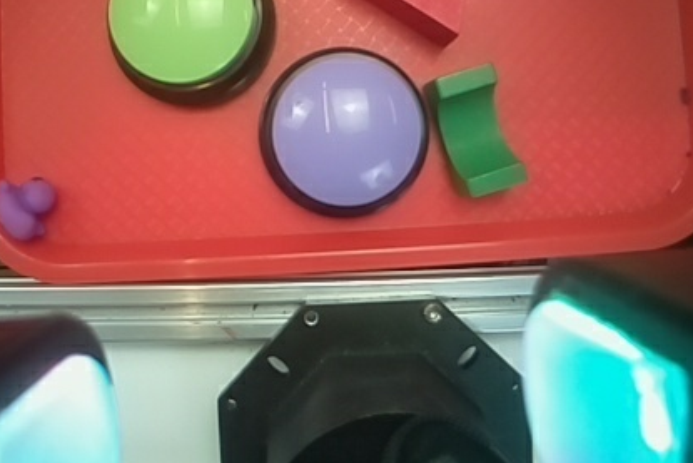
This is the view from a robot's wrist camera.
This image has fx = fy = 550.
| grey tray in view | No. |
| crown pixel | Not found. |
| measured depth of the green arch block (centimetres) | 28.5 |
